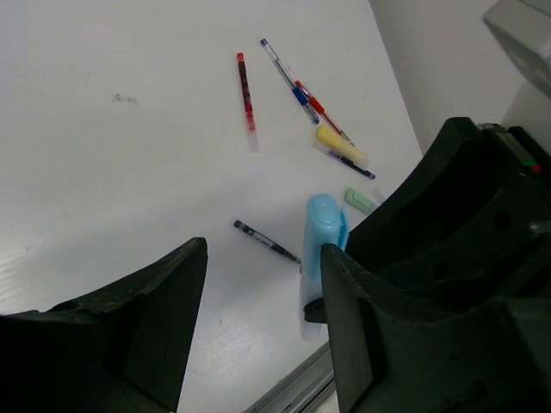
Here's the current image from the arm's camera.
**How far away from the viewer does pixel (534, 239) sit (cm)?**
11.3 cm

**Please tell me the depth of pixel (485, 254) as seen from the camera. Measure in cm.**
12.6 cm

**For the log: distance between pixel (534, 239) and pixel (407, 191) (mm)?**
65 mm

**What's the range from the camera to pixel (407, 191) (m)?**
0.172 m

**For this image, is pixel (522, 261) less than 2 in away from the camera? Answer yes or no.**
No

